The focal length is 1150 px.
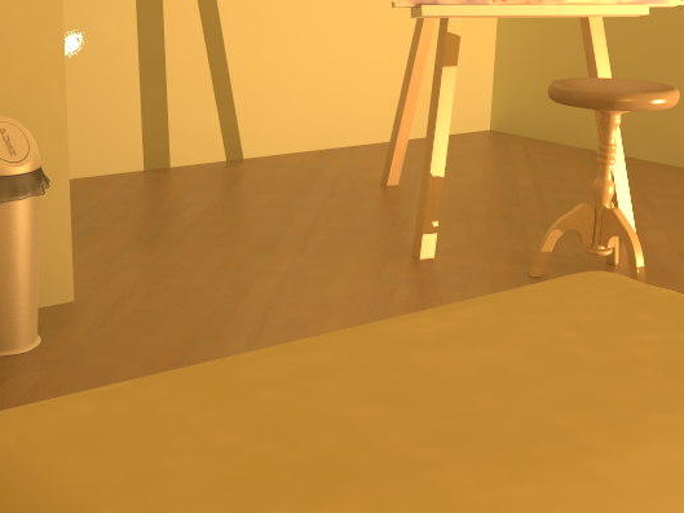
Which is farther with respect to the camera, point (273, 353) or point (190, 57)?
point (190, 57)

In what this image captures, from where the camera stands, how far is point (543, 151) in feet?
17.3

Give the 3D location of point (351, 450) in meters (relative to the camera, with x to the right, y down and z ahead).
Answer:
(0.01, 0.20, 1.16)

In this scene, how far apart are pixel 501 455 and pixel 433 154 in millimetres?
2335

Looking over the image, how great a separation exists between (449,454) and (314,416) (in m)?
0.16

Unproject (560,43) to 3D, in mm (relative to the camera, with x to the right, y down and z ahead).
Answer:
(1020, -997, 5409)

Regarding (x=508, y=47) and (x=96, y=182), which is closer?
(x=96, y=182)

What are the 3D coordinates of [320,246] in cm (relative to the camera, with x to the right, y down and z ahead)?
(-7, -3, 356)

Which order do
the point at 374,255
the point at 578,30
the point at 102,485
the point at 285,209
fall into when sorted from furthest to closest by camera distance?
the point at 578,30
the point at 285,209
the point at 374,255
the point at 102,485

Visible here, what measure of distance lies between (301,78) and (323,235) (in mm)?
1510

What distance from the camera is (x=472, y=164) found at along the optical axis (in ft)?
16.1

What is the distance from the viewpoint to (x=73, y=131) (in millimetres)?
4374

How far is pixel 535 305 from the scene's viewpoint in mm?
1646

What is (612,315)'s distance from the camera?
1.61 metres

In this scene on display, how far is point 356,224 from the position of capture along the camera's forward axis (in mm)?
3846

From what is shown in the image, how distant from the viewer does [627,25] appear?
16.7 ft

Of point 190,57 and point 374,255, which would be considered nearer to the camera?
point 374,255

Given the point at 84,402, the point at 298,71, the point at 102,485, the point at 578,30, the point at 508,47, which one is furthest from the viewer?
the point at 508,47

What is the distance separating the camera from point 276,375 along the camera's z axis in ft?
4.44

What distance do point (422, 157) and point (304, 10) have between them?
813mm

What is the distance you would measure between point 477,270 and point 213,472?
2.31m

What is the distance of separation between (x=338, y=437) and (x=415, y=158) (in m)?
3.91

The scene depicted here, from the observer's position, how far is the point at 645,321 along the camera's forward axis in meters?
1.59
